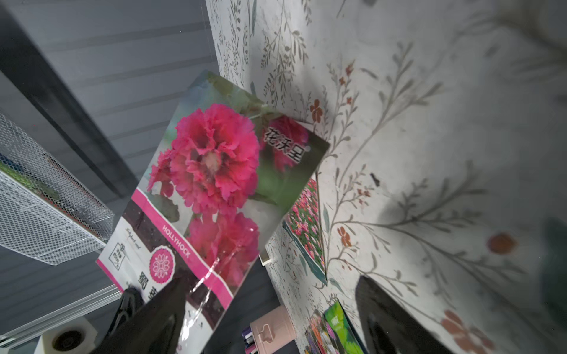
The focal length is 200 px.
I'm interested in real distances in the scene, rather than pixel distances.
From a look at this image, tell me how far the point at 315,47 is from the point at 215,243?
12.8 centimetres

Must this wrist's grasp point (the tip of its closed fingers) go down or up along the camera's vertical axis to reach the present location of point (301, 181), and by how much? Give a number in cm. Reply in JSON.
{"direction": "up", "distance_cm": 4.7}

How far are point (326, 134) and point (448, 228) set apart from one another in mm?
81

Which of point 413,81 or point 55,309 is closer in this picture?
point 413,81

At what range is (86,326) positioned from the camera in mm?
183

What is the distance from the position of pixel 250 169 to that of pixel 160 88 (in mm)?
418

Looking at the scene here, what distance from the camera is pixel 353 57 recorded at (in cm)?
9.6

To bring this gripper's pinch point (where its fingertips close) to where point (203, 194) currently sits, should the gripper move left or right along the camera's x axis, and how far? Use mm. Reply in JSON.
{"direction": "left", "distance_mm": 48}

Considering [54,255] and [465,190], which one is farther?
[54,255]

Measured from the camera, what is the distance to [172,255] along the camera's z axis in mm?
137

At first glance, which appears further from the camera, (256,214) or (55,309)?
(55,309)

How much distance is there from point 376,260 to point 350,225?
0.026 m

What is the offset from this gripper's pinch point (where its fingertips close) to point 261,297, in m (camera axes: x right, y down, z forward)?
(-0.052, 0.398, 0.675)

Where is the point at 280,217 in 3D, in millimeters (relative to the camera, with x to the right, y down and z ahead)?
(3, 23, 113)

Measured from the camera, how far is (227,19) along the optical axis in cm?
26.5

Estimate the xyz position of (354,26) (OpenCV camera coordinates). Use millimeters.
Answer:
(36, -62, 90)

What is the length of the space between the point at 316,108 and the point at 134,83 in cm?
42.9

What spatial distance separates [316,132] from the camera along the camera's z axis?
0.147 m

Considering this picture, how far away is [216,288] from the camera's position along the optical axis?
4.78 inches

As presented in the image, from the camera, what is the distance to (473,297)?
77mm

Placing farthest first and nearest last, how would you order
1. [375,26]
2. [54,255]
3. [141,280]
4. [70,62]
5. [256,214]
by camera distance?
1. [54,255]
2. [70,62]
3. [141,280]
4. [256,214]
5. [375,26]

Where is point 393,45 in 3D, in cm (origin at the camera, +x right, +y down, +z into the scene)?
(4.6, -4.6, 7.6)

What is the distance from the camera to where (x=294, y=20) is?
0.428ft

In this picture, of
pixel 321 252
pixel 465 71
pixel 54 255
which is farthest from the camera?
pixel 54 255

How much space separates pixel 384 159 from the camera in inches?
3.79

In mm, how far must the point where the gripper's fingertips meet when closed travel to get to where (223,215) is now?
52

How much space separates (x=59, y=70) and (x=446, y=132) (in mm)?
537
